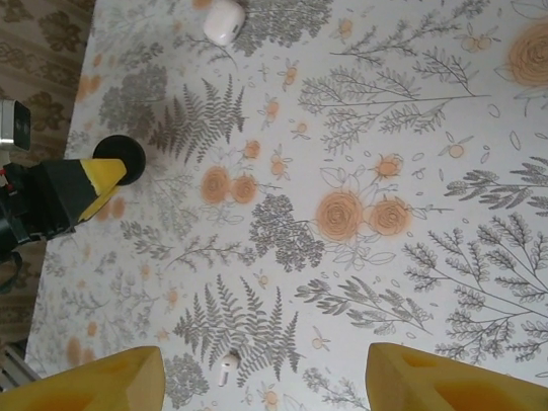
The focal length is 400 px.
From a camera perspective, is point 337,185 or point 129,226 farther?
point 129,226

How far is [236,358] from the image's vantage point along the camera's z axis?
35.7 centimetres

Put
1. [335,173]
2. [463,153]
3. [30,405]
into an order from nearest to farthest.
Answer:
[30,405] → [463,153] → [335,173]

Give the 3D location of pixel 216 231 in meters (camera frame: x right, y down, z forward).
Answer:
(-0.059, 0.026, 0.402)

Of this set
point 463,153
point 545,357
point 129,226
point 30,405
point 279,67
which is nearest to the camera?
point 30,405

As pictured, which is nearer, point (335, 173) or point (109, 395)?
point (109, 395)

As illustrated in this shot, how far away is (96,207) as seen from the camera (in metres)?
0.361

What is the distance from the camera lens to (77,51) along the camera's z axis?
69.5cm

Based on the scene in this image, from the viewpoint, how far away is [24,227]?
12.49 inches

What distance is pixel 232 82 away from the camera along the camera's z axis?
419 mm

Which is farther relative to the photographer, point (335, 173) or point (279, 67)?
point (279, 67)

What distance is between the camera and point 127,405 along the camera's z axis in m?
0.069

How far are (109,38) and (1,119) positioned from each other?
31.9 cm

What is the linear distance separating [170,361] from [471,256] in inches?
12.35

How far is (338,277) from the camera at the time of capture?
1.033 ft

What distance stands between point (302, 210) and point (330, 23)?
6.64 inches

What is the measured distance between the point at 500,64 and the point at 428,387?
10.51 inches

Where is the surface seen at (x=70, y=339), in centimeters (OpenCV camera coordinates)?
(-28.6, 18.8, 53.8)

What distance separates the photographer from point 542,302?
0.775 feet

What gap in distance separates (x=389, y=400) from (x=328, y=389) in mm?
249

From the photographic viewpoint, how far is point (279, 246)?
0.354 m

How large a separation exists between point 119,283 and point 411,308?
0.360 meters

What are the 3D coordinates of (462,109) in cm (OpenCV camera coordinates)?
(13.1, -6.6, 27.9)
